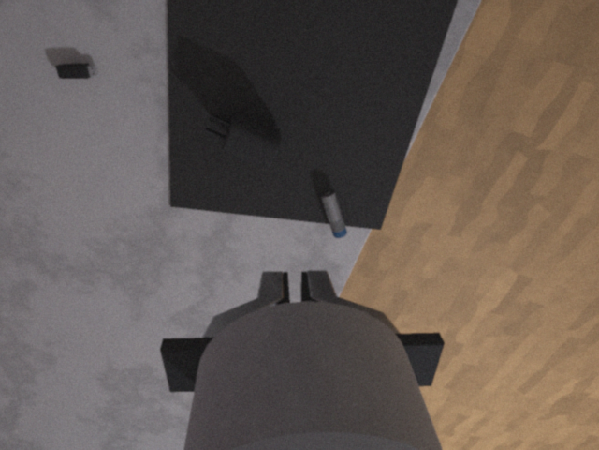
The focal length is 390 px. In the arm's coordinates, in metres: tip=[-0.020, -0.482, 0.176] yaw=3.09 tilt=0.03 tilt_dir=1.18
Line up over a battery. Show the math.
Battery: pixel (333, 213)
Going straight down, the gripper lands at: (284, 137)
Gap right in the image ≈ 0.048 m
Gap up in the image ≈ -0.072 m
Image right, in the arm's axes = (cos(yaw), sin(yaw)) = (cos(3.09), sin(3.09)) = (-0.999, 0.052)
Image up, in the arm's axes = (-sin(yaw), cos(yaw)) = (-0.052, -0.999)
Move = gap right × image right + gap up × image up = 0.048 × (-0.999, 0.052) + (-0.072) × (-0.052, -0.999) = (-0.044, 0.074) m
Target = tip + move = (-0.020, -0.482) + (-0.044, 0.074) = (-0.064, -0.408) m
Distance to move = √((-0.044)² + 0.074²) = 0.086 m
Already lined up (within 0.02 m)? 0.086 ≥ 0.02, so no
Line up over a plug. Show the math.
Plug: pixel (76, 70)
Going straight down, the gripper lands at: (284, 137)
Gap right in the image ≈ -0.165 m
Gap up in the image ≈ 0.059 m
Image right, in the arm's axes = (cos(yaw), sin(yaw)) = (cos(3.09), sin(3.09)) = (-0.999, 0.052)
Image up, in the arm's axes = (-sin(yaw), cos(yaw)) = (-0.052, -0.999)
Move = gap right × image right + gap up × image up = -0.165 × (-0.999, 0.052) + 0.059 × (-0.052, -0.999) = (0.162, -0.068) m
Target = tip + move = (-0.020, -0.482) + (0.162, -0.068) = (0.142, -0.550) m
Distance to move = √(0.162² + (-0.068)²) = 0.176 m
Already lined up (within 0.02 m)? 0.176 ≥ 0.02, so no
